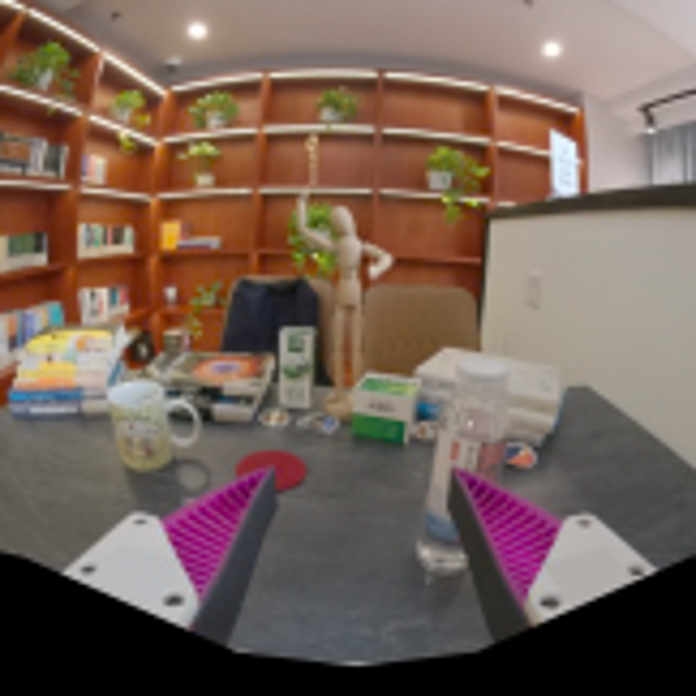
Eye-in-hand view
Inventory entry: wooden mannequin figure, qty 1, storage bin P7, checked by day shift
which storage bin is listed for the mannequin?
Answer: Bin P7
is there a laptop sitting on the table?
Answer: No, there's no laptop on the table.
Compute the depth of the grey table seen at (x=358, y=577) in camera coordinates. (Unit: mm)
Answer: Approx. 284 millimeters.
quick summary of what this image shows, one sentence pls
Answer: A gripper with magenta ribbed fingers faces a dark grey table with a mug, a clear bottle, books, boxes and a wooden mannequin, with wooden shelves of plants and books behind.
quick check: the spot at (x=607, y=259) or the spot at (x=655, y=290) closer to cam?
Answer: The spot at (x=655, y=290).
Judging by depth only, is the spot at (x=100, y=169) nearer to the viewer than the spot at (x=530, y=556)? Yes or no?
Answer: No.
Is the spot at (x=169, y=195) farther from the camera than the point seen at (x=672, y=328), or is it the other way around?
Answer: The spot at (x=169, y=195).
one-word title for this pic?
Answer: Workspace
